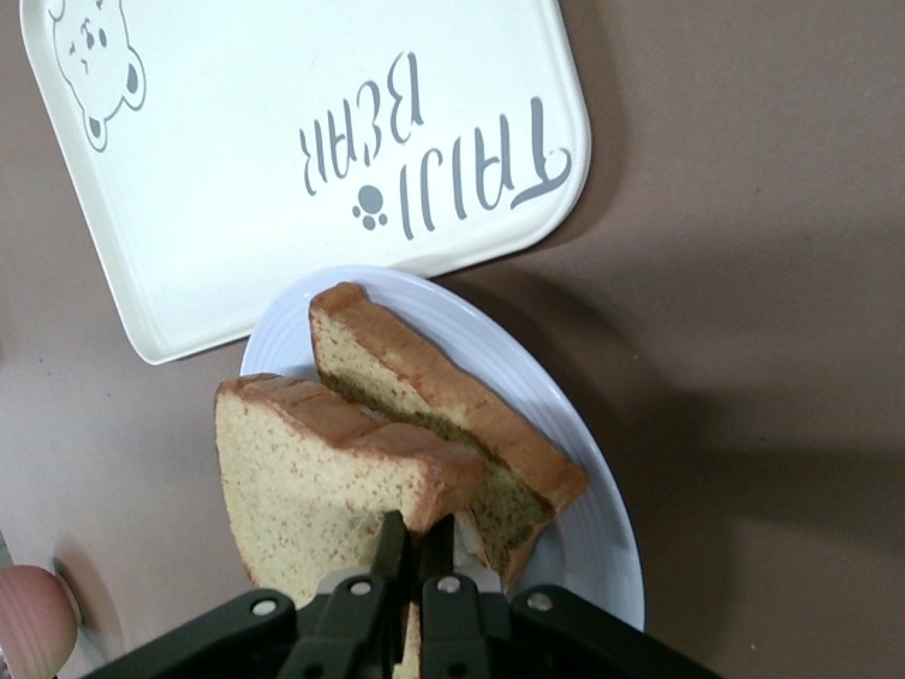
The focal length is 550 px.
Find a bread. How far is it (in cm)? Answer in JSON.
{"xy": [372, 357], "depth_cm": 19.3}
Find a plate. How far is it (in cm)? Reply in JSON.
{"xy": [586, 552], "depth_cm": 18.3}
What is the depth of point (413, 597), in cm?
14.5
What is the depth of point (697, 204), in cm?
16.3
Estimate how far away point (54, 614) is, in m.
0.80
